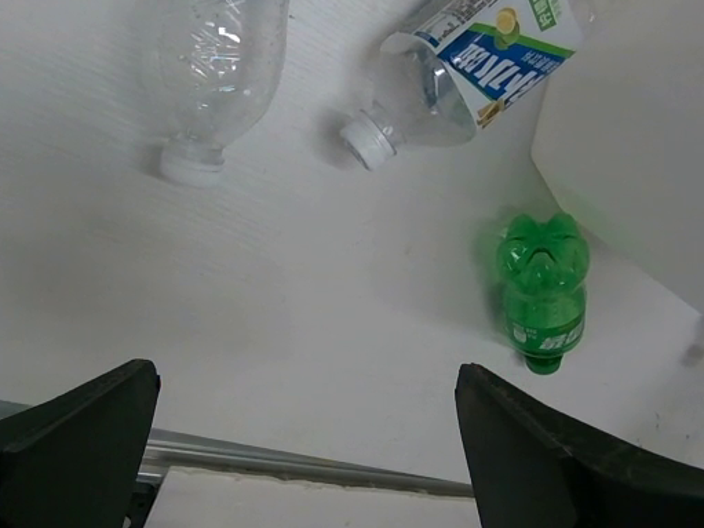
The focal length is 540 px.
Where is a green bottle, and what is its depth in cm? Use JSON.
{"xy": [543, 294], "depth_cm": 37.9}
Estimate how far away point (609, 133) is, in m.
0.31
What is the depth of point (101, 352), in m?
0.36
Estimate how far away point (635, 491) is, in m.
0.07
